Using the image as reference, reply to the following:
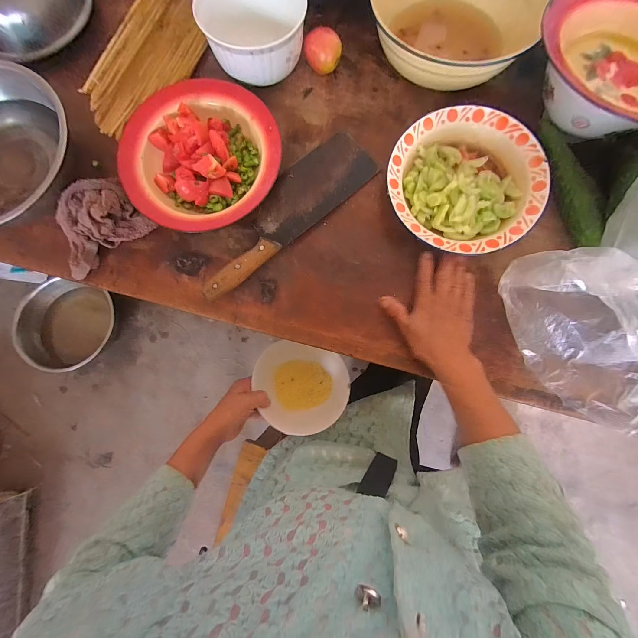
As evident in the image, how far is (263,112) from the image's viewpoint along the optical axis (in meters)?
0.41

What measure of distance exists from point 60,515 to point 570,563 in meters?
1.24

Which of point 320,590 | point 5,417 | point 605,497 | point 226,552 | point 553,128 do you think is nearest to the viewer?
point 320,590

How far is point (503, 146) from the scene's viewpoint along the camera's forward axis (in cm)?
39.7

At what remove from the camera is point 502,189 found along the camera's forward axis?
40.5 centimetres

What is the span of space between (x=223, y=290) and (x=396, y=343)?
250 mm

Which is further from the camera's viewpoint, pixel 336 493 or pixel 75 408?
pixel 75 408

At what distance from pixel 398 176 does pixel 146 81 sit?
0.39m

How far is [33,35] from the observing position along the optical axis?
42.2 cm

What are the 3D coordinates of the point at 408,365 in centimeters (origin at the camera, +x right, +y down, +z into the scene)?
(12.2, 6.4, 38.9)

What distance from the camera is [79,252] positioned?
0.39 m

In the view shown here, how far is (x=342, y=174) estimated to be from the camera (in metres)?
0.42

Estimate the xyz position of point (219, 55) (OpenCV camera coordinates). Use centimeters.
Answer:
(-13.8, -36.6, 39.2)

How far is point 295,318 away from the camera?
399 millimetres

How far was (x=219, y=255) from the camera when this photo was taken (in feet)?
1.35

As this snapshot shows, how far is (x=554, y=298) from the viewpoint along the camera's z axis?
1.212 ft

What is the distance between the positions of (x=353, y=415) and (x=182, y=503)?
27.4 centimetres

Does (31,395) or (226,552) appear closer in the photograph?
(226,552)

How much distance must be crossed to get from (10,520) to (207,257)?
99.5 centimetres

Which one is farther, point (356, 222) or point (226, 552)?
point (356, 222)

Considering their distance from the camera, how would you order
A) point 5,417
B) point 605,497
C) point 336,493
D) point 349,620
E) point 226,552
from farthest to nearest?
1. point 605,497
2. point 5,417
3. point 336,493
4. point 226,552
5. point 349,620

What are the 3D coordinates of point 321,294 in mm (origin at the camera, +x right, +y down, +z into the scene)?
(4, -34, 404)

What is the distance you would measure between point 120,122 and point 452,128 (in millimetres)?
472
